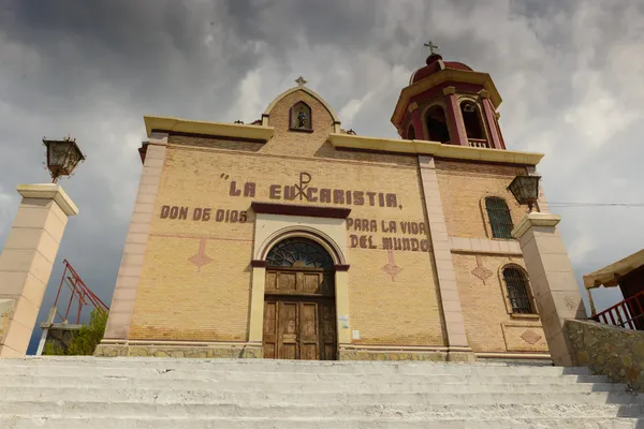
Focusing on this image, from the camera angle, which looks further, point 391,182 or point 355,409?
point 391,182

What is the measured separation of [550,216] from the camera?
966cm

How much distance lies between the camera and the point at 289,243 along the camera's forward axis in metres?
12.8

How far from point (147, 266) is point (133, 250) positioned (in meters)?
0.61

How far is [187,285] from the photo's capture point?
11.3m

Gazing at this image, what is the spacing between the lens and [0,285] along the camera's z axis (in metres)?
7.64

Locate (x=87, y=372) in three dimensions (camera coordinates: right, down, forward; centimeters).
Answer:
(-338, 228, 602)

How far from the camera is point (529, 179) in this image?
10875 millimetres

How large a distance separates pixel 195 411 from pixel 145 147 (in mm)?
11895

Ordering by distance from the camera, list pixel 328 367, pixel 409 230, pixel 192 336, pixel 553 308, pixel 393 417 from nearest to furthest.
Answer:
1. pixel 393 417
2. pixel 328 367
3. pixel 553 308
4. pixel 192 336
5. pixel 409 230

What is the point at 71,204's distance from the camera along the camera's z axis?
29.1 feet

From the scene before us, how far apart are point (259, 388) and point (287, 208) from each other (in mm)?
7526

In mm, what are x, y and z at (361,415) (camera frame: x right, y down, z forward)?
(466, 2394, 4973)

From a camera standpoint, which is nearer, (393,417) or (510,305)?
(393,417)

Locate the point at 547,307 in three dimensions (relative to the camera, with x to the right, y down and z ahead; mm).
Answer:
(4792, 1969, 8867)

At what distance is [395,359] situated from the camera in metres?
11.1

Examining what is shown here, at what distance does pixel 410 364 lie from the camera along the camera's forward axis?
7059 mm

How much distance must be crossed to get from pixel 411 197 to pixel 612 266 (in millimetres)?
5874

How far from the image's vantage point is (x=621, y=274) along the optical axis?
1004 centimetres

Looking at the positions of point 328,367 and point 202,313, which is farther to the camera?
point 202,313

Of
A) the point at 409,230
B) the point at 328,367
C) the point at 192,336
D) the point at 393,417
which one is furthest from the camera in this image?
the point at 409,230

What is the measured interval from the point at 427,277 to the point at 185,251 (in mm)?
7154

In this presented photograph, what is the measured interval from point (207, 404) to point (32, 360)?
11.3ft
